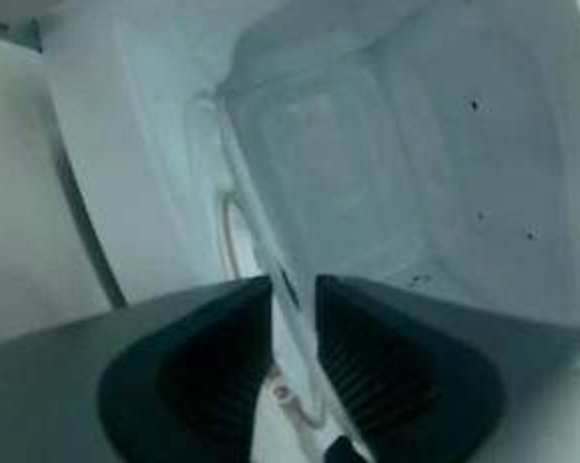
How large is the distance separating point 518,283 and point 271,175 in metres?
0.27

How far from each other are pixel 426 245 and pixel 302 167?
0.19 m

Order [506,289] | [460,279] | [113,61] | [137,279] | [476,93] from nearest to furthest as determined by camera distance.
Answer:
[113,61] → [137,279] → [476,93] → [506,289] → [460,279]

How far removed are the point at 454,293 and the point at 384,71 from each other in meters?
0.26

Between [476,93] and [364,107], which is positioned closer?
[476,93]

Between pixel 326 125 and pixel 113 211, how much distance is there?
0.28 meters

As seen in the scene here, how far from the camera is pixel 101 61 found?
0.08 meters

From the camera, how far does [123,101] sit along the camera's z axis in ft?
0.28

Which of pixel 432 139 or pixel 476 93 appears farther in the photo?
pixel 432 139

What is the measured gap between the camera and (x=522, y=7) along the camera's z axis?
100 mm

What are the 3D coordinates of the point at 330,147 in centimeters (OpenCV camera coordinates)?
(4.8, -9.8, 34.5)

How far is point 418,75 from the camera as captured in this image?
0.23 meters

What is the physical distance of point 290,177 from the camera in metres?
0.36

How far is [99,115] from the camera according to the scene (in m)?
0.09

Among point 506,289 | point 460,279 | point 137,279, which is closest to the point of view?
point 137,279

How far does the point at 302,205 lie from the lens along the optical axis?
0.37 m

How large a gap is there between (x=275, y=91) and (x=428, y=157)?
0.18 meters

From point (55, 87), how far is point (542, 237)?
0.921ft

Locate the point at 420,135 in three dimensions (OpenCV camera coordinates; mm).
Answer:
(135, -93, 284)

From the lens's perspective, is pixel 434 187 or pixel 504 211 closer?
pixel 504 211

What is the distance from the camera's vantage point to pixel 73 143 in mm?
90

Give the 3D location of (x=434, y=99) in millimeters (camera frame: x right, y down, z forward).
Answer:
(128, -108, 229)

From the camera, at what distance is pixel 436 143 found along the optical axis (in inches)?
10.35
